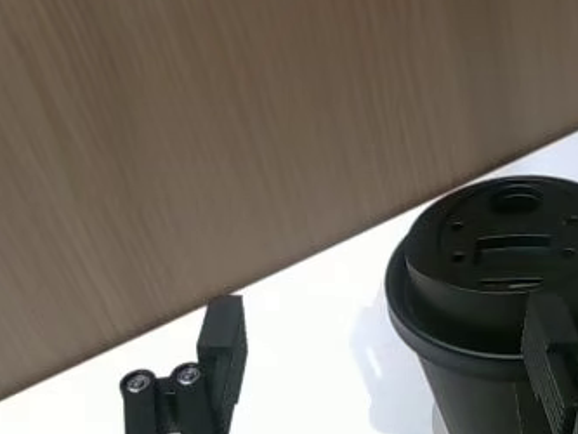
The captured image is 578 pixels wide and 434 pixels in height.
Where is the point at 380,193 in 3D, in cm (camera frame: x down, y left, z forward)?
(-1.5, -5.7, 42.0)

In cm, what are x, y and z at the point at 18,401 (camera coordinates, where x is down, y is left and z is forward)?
(9.3, 13.7, 37.3)

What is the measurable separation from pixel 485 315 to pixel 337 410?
14.0 centimetres

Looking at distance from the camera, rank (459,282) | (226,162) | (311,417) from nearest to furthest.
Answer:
(459,282) → (311,417) → (226,162)

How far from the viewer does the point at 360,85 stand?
0.378 m

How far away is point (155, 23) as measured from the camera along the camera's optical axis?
32.6cm

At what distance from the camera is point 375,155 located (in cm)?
40.4

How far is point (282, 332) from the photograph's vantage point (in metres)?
0.366

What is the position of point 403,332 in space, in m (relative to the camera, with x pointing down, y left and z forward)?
(0.035, -0.035, 0.209)

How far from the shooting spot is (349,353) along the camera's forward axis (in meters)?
0.345

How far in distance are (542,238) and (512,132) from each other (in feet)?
0.805

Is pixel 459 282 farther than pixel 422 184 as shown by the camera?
No

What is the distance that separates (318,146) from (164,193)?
0.088 meters

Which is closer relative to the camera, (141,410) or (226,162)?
(141,410)

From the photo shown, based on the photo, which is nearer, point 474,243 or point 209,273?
point 474,243

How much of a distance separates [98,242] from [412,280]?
0.206 metres

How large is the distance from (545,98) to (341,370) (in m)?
0.231

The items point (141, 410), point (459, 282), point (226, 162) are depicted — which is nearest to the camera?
point (141, 410)

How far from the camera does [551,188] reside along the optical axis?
0.230 m

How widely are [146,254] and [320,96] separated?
0.415 ft

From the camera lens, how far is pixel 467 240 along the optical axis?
21.4 centimetres

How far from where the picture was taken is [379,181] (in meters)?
0.415

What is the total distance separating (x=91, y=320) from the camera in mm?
387
